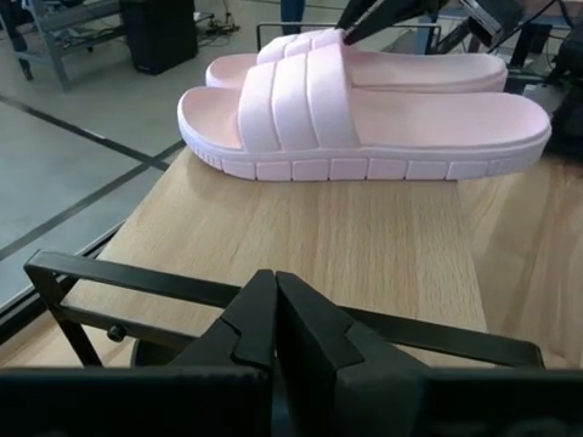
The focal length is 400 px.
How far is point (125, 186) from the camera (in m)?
2.10
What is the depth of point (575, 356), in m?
0.32
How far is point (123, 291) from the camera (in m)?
0.20
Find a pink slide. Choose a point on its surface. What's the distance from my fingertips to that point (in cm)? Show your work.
Where the fingertips would meet: at (281, 290), depth ≈ 11.0 cm
Pink slide: at (296, 128), depth ≈ 24.3 cm
Forward = object depth - fingertip depth = 24.3 - 11.0 = 13.3 cm
Right of the fingertips ≈ 2.2 cm
Down from the fingertips ≈ -7.7 cm
Distance = √(forward² + right² + down²) = √(13.3² + 2.2² + (-7.7)²) = 15.5 cm
